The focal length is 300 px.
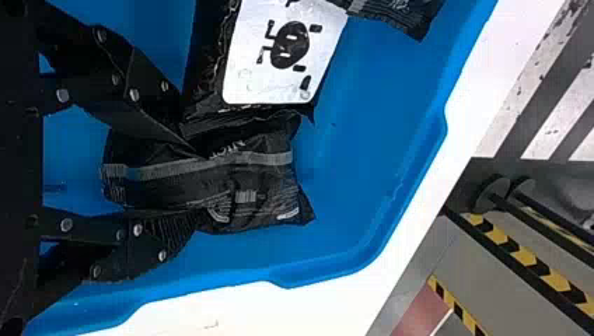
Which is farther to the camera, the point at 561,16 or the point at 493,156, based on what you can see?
the point at 493,156

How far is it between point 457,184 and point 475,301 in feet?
3.269

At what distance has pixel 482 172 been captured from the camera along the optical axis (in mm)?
1858

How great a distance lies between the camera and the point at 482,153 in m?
1.739

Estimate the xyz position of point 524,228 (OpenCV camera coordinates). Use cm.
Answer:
(152.0, 41.6, 200.7)

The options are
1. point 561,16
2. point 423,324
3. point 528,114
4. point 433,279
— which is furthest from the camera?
point 423,324

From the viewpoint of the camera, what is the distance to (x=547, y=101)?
1.712m

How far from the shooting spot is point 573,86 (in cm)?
173.8

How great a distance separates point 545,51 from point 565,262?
4.029 feet

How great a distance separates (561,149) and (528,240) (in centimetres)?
72.5

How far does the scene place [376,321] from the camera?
2430 mm

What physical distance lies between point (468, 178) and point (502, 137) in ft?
0.963

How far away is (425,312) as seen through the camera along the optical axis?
2768mm

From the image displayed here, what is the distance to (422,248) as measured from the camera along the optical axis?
205.5 centimetres

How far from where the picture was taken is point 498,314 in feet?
6.691

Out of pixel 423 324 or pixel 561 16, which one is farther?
pixel 423 324

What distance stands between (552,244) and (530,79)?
106.9 centimetres

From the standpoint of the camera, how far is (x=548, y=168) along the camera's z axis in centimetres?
219.9

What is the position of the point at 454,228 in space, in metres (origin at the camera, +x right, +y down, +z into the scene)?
(1.090, 0.431, 2.090)

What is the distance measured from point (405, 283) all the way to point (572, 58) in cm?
172.3

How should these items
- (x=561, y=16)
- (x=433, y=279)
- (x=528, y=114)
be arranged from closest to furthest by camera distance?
(x=561, y=16) < (x=528, y=114) < (x=433, y=279)

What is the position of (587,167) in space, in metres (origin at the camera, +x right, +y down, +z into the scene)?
(2.396, 0.004, 2.480)
